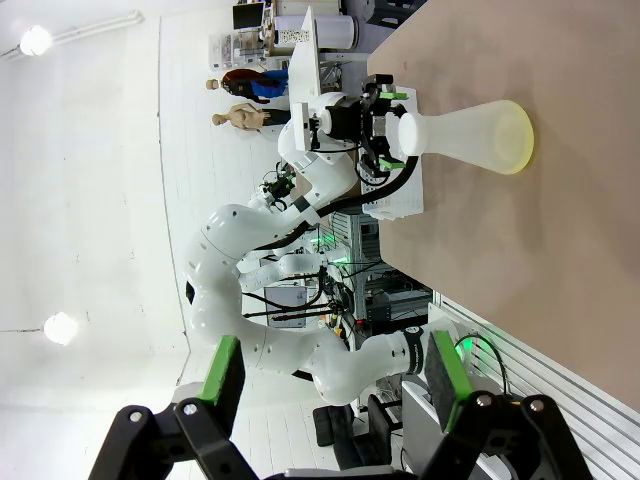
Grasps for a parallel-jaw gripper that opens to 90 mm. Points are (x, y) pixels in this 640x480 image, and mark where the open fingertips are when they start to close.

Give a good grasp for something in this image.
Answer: [[433, 105], [434, 164]]

